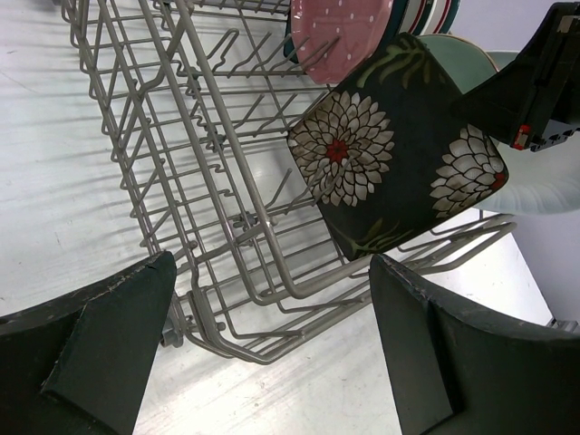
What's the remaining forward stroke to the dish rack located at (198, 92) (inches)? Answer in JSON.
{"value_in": 11.4}
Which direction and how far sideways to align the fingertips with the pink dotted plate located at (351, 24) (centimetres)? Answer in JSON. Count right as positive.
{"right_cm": 8.2}
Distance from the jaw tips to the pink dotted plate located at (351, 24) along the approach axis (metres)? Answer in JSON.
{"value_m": 0.355}
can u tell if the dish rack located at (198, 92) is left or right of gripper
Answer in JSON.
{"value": "left"}
